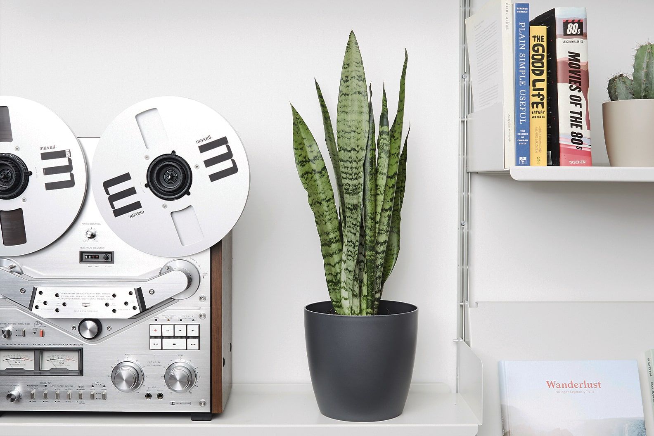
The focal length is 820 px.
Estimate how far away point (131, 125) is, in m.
1.35
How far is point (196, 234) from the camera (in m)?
1.36
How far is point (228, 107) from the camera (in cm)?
159.0
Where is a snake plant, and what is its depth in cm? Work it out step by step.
Position in the image: (356, 187)
Opposite edges: (351, 32), (358, 314)
Size in the image = √((358 - 351)² + (314 - 32)²) = 282 px
Actual size ≈ 48.5 cm
Depth = focal length × actual size / size in the image = 820 × 48.5 / 282 = 141.0 cm
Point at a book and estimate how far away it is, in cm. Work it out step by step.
Position in the image: (567, 87)
Opposite edges: (565, 7), (570, 165)
Size in the image = √((570 - 565)² + (165 - 7)²) = 158 px
Actual size ≈ 26.2 cm
Depth = focal length × actual size / size in the image = 820 × 26.2 / 158 = 136.0 cm
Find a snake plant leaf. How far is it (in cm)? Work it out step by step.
Position in the image: (351, 161)
Opposite edges: (350, 312), (351, 32)
Size in the image = √((351 - 350)² + (312 - 32)²) = 280 px
Actual size ≈ 47.4 cm
Depth = focal length × actual size / size in the image = 820 × 47.4 / 280 = 138.8 cm
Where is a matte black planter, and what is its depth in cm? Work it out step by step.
Position in the image: (361, 359)
Opposite edges: (359, 421), (363, 316)
Size in the image = √((363 - 359)² + (421 - 316)²) = 105 px
Actual size ≈ 17.6 cm
Depth = focal length × actual size / size in the image = 820 × 17.6 / 105 = 137.4 cm
